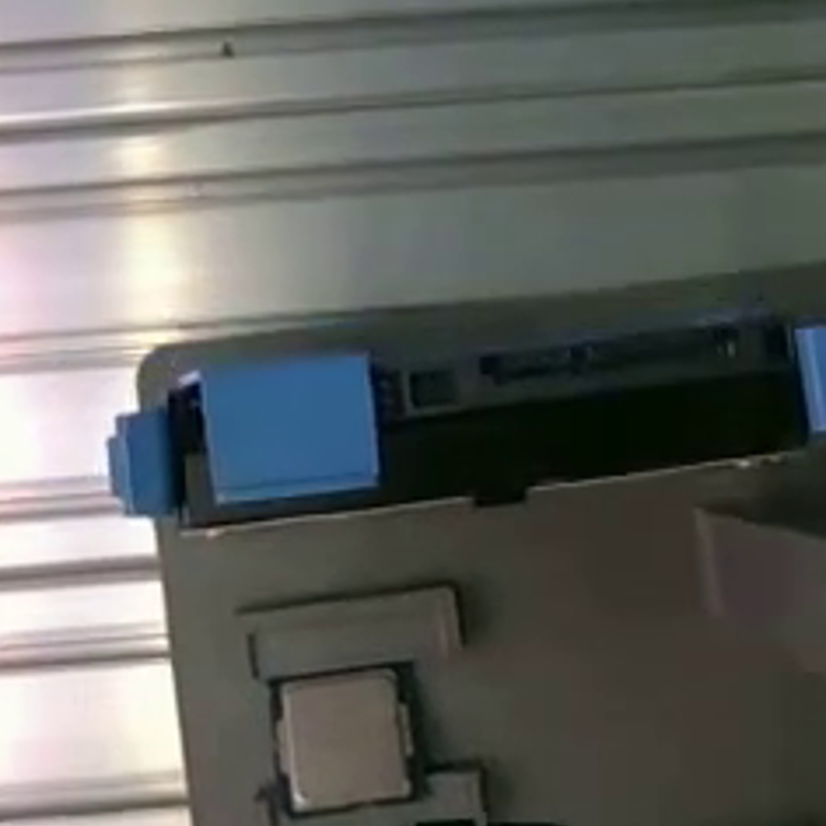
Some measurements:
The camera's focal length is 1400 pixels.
<question>What's the minimum gripper opening that fits around the square chip at pixel 341,736? Answer in cm. Leave out the unit.</question>
<answer>3.4</answer>
